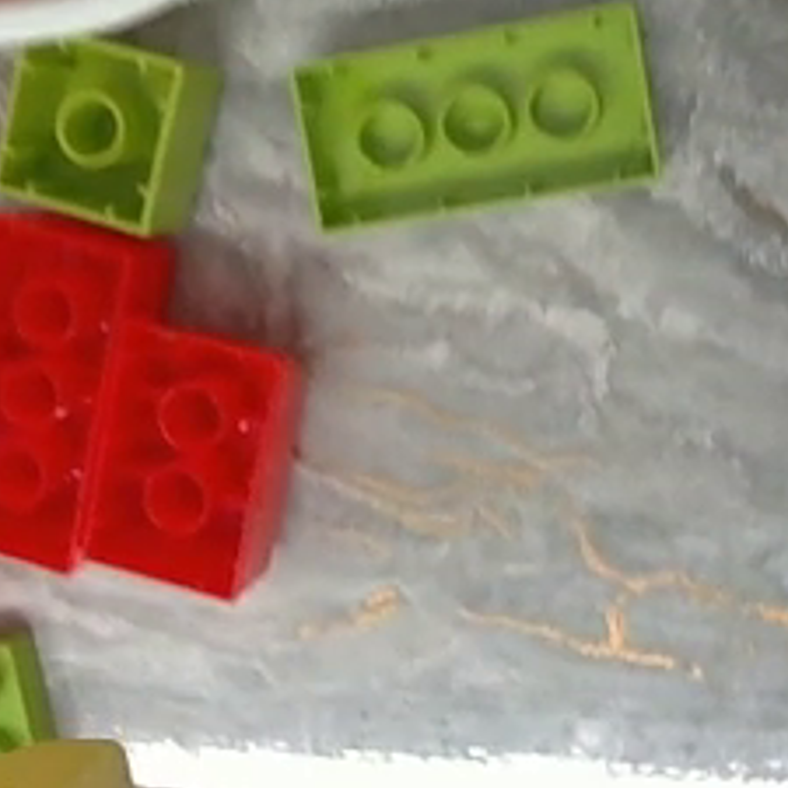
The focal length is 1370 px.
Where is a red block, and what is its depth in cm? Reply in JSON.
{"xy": [57, 285], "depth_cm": 25.2}
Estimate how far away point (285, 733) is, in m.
0.278
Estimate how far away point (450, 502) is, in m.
0.267
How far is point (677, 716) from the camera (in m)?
0.263
